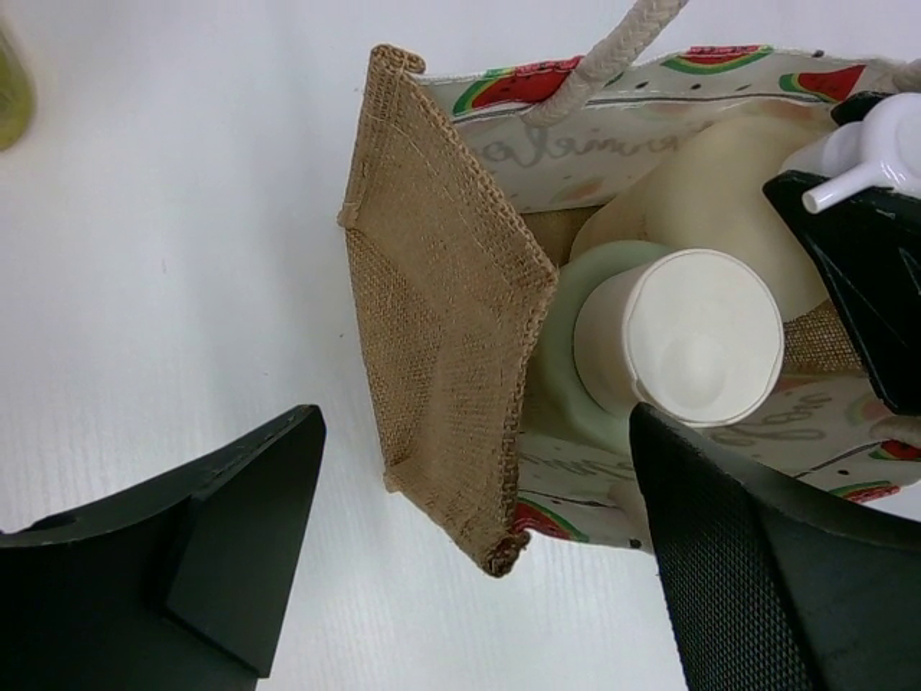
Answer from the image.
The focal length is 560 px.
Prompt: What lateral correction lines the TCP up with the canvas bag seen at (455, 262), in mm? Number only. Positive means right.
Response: -6

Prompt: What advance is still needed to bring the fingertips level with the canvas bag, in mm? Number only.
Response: 57

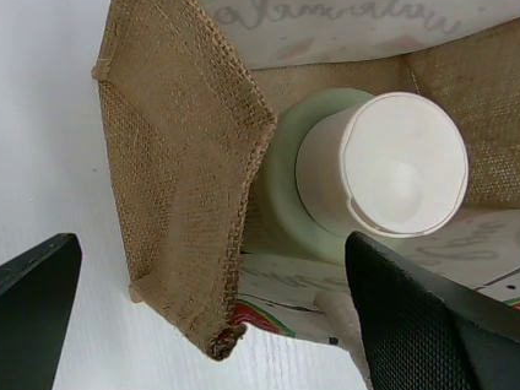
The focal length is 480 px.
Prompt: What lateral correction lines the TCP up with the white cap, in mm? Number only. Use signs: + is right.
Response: 55

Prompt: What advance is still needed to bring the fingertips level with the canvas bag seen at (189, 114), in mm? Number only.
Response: 66

